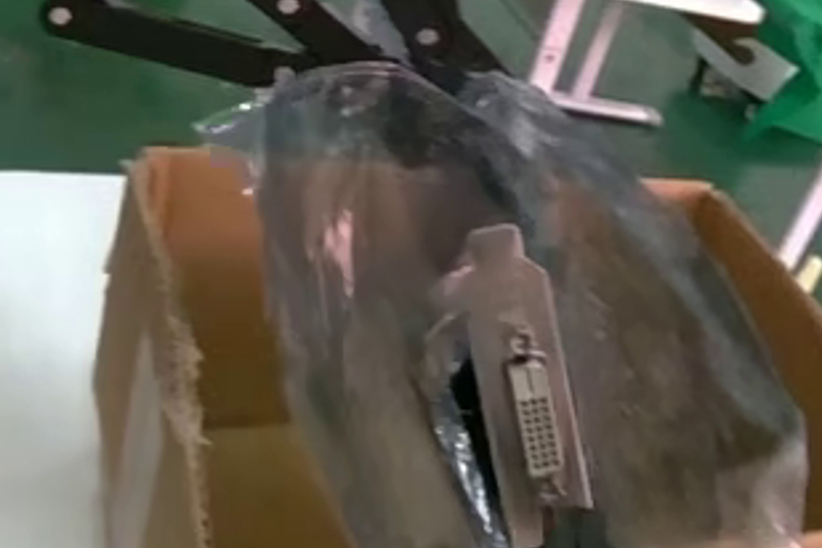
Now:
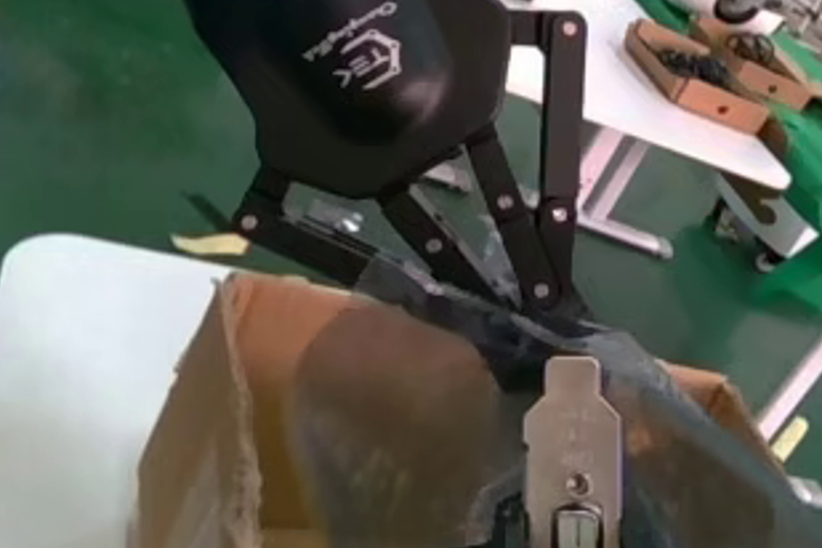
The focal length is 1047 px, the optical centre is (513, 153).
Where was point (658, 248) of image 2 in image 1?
[646, 118]
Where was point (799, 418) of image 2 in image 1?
[813, 257]
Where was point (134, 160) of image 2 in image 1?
[98, 121]
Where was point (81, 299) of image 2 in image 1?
[17, 232]
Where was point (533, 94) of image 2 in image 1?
out of view
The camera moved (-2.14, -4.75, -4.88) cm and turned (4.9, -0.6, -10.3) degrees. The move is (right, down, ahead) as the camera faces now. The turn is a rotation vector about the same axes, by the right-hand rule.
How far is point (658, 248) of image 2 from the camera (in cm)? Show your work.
In image 1: (646, 118)
Lens distortion: small
With the camera's turn undone = (646, 118) rotated by (-4.9, 0.6, 10.3) degrees = (653, 233)
Parallax in y = 233 − 248 = -15 px
Pixels from centre = 233 − 153 = 80 px
Depth = (focal length × move down − pixels from centre × move ahead) ÷ parallax = (1047 × (-4.75) − 80 × (-4.88)) ÷ (-15) = (-4973.25 − (-390.4)) ÷ (-15) = -4582.85 ÷ (-15) = 305.5 cm
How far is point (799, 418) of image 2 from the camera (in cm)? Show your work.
In image 1: (813, 257)
Lens distortion: small
With the camera's turn undone = (813, 257) rotated by (-4.9, 0.6, 10.3) degrees = (797, 403)
Parallax in y = 403 − 418 = -15 px
Pixels from centre = 403 − 153 = 250 px
Depth = (focal length × move down − pixels from centre × move ahead) ÷ parallax = (1047 × (-4.75) − 250 × (-4.88)) ÷ (-15) = (-4973.25 − (-1220)) ÷ (-15) = -3753.25 ÷ (-15) = 250.2 cm
